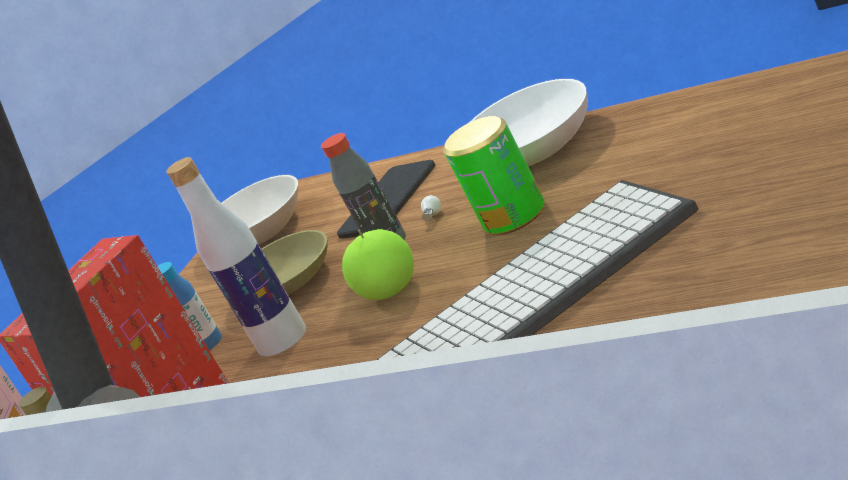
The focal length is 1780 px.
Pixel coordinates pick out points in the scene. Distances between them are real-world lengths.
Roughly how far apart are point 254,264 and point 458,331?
0.875 ft

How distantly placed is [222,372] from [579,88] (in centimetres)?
53.5

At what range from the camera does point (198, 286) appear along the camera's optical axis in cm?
219.2

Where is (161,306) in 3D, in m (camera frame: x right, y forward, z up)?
(-0.271, 1.840, -0.069)

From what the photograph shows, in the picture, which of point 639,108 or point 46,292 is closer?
point 46,292

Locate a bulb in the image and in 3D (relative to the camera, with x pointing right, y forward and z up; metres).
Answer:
(430, 207), at (0.007, 2.032, 0.037)

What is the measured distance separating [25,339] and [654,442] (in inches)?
29.17

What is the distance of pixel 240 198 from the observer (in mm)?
2289

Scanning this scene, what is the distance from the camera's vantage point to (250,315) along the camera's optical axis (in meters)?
1.909

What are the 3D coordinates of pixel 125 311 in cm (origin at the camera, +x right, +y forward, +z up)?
(-30.2, 180.5, -7.2)

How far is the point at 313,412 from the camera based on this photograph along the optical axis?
1353 millimetres

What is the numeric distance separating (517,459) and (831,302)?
289 millimetres

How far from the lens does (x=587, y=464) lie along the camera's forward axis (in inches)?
50.01

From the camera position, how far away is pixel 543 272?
1.770 meters

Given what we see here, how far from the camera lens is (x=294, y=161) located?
4790 millimetres

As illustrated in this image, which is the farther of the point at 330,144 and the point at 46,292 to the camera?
the point at 330,144

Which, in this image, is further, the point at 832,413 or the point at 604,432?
the point at 604,432

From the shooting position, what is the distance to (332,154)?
198.0cm
